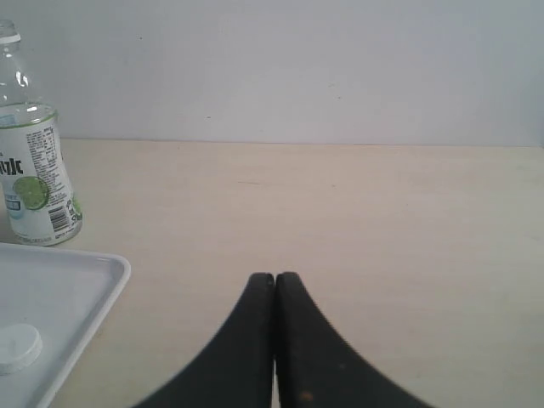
The z-distance from the camera to the cap located at [15, 347] is 32.8 cm.
Measured point to point, point [369, 116] and the bottle located at [32, 161] are 47.6 cm apart.
Given point [315, 332] and the bottle located at [32, 161], the farther one from the lens is the bottle located at [32, 161].
